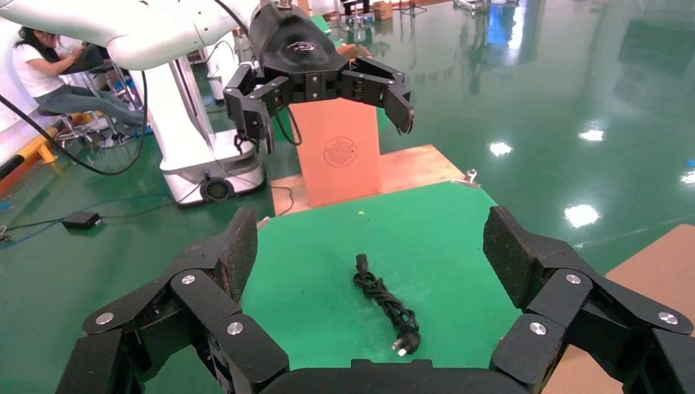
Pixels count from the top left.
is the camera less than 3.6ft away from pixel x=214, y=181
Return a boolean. False
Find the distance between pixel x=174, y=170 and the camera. 5.1ft.
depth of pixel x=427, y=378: 0.2ft.
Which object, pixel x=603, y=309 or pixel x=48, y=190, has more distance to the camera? Pixel x=48, y=190.
